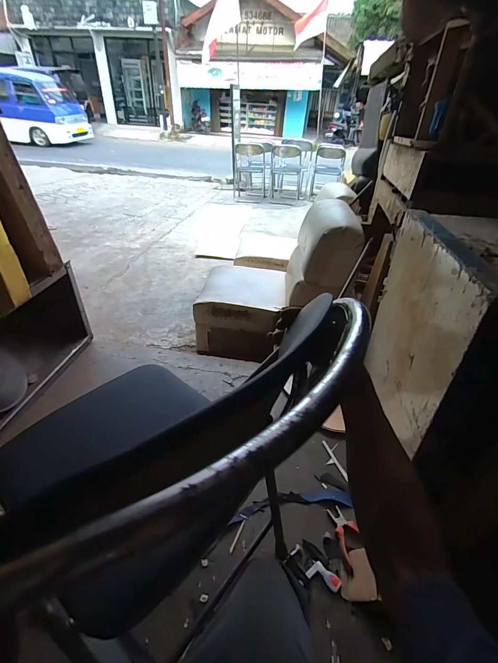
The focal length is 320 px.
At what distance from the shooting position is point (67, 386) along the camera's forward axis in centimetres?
125.7

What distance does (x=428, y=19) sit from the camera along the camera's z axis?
104.5cm

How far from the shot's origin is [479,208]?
1131 mm

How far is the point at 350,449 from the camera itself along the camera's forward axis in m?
0.433

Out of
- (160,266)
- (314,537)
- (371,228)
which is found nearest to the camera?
(314,537)

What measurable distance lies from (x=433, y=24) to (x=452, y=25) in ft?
0.673

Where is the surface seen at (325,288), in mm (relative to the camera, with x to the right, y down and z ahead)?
(321, -182, 1362)

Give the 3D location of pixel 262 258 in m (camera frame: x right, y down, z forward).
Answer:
(0.083, -0.459, 2.030)

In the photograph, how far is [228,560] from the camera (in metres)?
0.805

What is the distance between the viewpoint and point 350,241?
4.201ft

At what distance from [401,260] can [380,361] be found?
32.0cm

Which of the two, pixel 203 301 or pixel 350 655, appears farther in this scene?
pixel 203 301

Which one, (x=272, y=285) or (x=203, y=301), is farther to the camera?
(x=272, y=285)

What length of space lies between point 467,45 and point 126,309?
5.915 feet

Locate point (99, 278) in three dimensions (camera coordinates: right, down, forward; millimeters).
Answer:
(-1044, -372, 2252)

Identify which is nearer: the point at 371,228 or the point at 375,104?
the point at 371,228

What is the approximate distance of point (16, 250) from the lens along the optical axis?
99.1cm

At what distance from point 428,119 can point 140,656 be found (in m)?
1.564

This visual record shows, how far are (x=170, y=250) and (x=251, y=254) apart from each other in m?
1.023

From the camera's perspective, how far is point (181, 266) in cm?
250.9

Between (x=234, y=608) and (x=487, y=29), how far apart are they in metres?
1.458

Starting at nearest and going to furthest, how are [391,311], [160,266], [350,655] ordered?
[350,655], [391,311], [160,266]

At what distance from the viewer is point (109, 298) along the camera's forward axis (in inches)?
80.29
